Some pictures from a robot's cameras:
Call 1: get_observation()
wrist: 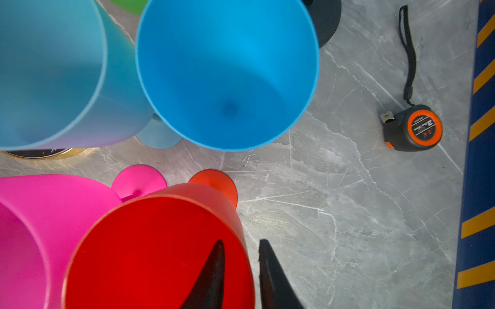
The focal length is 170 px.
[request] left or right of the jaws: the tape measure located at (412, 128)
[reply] Right.
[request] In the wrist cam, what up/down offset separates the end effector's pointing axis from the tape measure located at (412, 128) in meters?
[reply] Up 0.01 m.
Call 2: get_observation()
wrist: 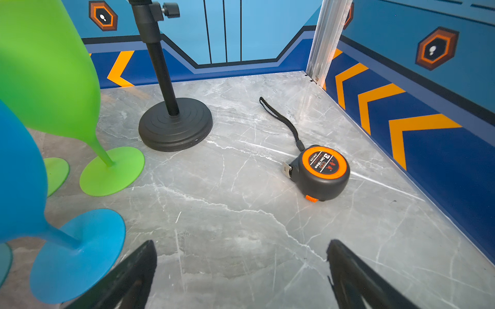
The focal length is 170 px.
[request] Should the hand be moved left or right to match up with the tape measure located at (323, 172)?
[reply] Right.
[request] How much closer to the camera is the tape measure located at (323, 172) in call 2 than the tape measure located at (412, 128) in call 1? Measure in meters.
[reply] 0.05 m.
